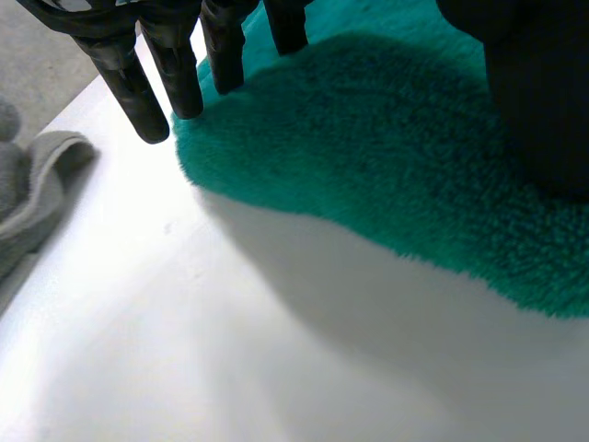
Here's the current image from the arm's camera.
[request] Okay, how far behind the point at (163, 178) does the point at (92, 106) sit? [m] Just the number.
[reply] 0.230
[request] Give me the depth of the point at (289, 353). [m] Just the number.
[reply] 0.133
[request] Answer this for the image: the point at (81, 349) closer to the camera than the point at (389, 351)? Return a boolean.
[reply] False
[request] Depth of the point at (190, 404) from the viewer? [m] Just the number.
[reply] 0.143
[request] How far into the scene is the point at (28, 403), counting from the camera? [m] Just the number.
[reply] 0.186
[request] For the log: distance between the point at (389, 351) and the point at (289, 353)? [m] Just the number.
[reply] 0.037
